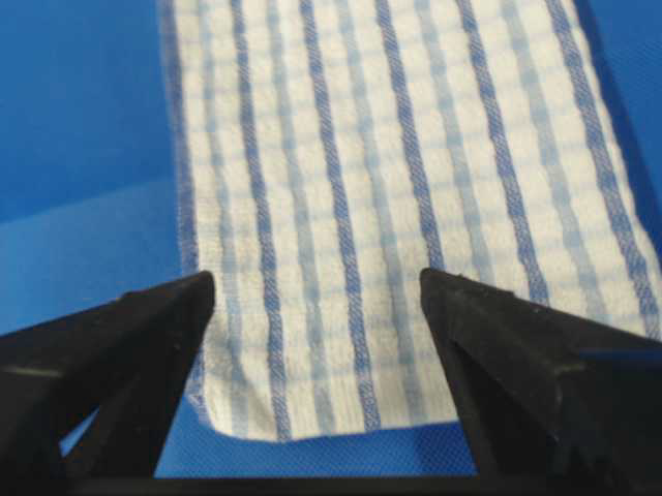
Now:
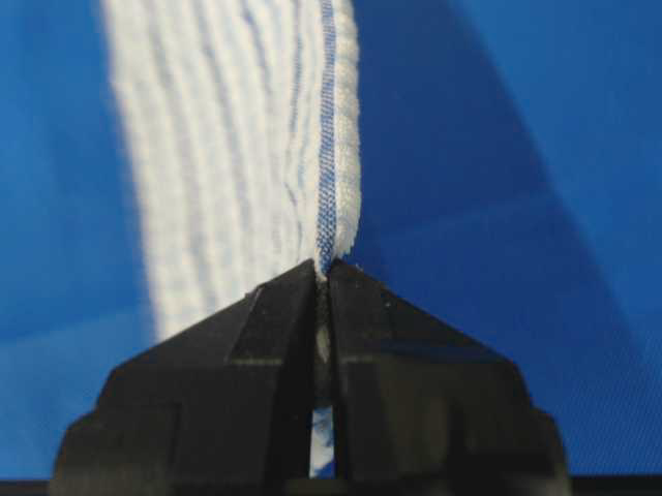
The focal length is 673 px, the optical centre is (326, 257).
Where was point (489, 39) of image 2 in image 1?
out of view
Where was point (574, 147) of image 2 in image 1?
out of view
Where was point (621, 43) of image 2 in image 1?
out of view
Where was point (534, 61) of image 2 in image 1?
out of view
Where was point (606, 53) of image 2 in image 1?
out of view
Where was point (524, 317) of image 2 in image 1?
out of view
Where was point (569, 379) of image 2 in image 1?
out of view
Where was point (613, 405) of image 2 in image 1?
out of view
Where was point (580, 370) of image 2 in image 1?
out of view
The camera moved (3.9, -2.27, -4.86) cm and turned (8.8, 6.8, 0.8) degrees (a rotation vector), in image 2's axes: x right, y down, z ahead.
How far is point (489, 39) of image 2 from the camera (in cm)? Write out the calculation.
Match in image 1: out of view, so can't triangulate
Depth ≈ 30.0 cm
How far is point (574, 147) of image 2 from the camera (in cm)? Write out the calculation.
Match in image 1: out of view, so can't triangulate
Depth ≈ 27.1 cm
